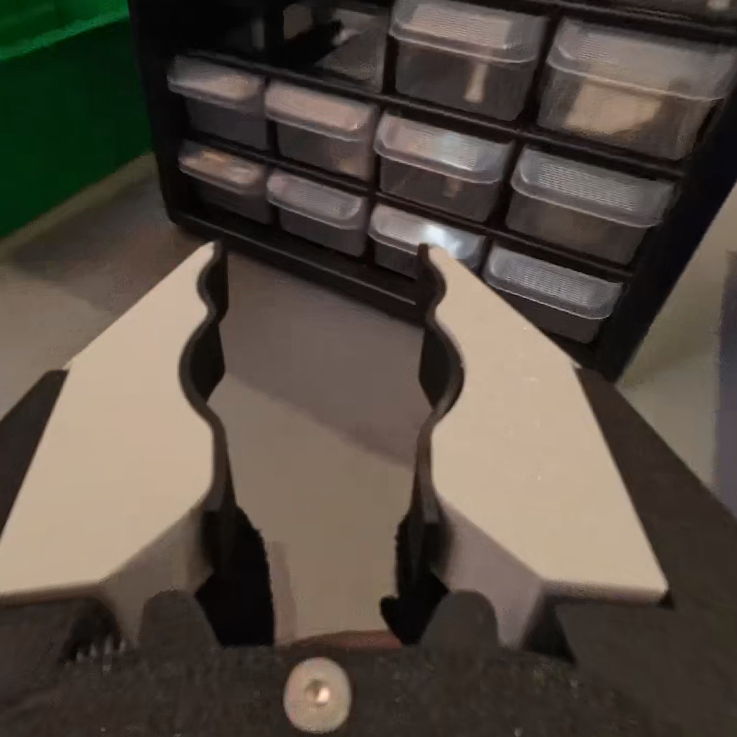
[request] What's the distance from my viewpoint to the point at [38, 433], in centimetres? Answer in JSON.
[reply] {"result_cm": 7.9}
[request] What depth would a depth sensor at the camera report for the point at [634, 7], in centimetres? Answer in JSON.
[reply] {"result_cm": 17.5}
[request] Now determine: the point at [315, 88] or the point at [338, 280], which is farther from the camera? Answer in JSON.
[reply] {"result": "point at [338, 280]"}
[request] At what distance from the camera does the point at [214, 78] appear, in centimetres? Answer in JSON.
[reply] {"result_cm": 25.5}
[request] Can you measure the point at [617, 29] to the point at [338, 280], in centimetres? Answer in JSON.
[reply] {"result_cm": 16.6}
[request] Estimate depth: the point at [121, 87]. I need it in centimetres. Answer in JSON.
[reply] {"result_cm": 34.2}
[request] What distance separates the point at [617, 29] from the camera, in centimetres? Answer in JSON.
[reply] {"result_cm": 17.9}
